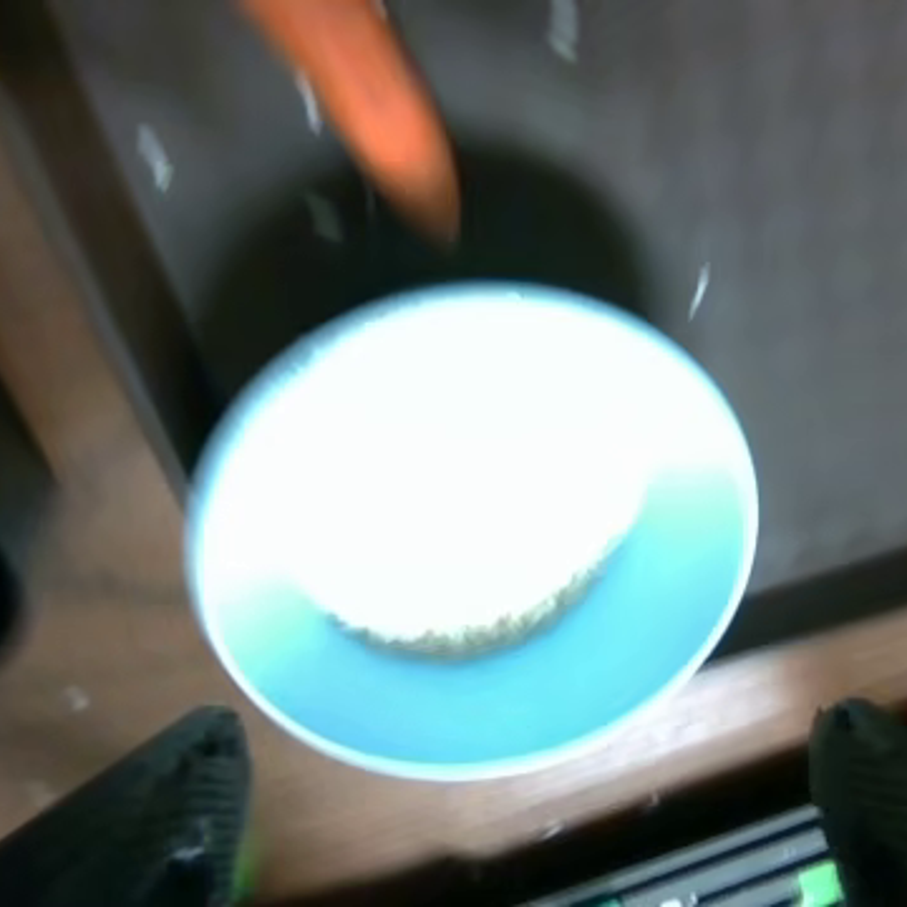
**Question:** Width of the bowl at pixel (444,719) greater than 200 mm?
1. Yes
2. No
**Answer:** 2

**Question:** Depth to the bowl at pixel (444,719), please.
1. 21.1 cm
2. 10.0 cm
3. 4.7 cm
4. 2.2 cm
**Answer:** 1

